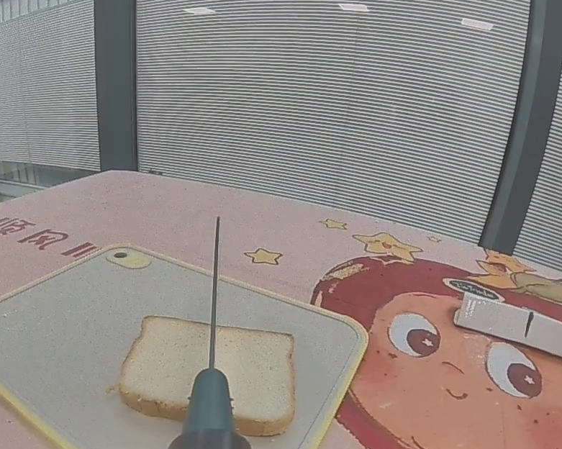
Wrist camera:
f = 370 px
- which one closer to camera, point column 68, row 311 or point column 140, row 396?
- point column 140, row 396
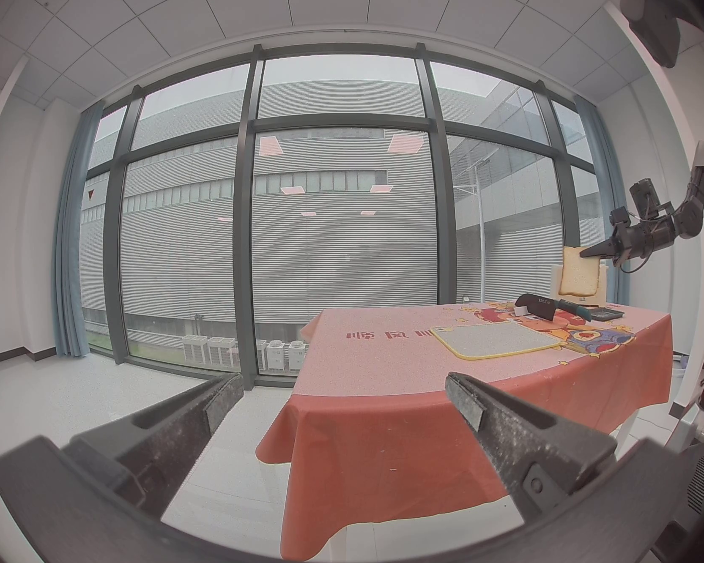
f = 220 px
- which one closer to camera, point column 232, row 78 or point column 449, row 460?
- point column 449, row 460
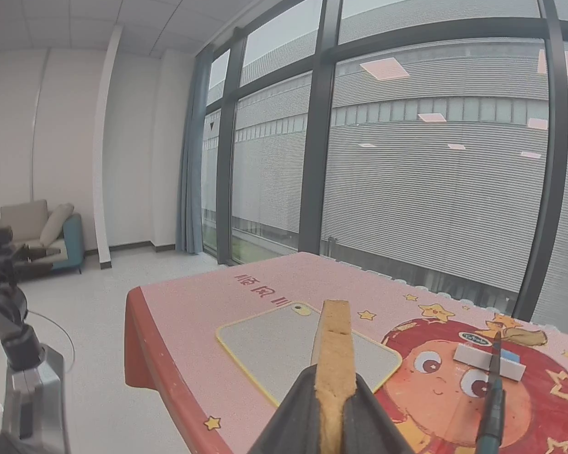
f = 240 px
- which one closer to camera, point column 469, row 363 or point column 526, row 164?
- point column 469, row 363
